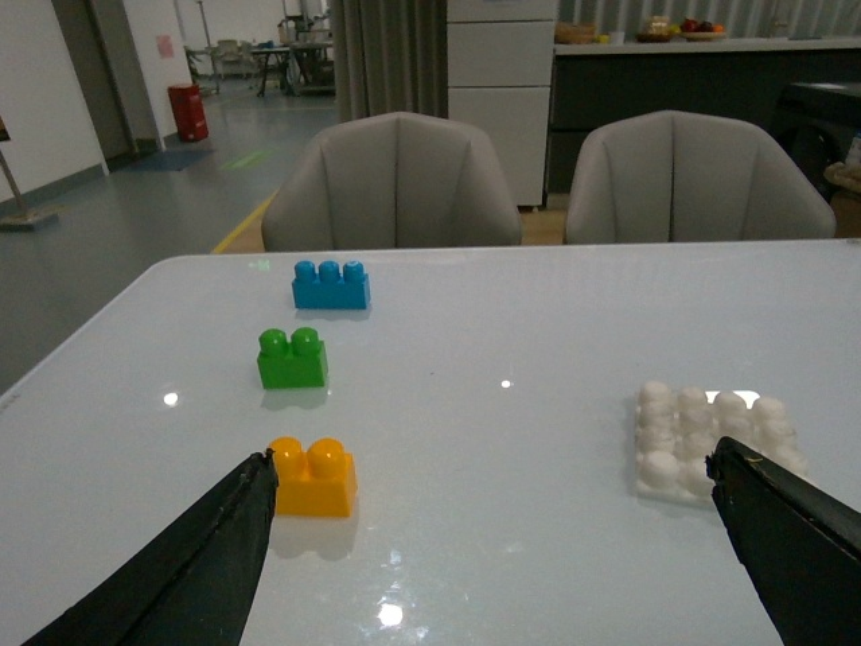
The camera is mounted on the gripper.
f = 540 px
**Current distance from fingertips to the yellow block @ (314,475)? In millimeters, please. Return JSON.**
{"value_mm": 320}

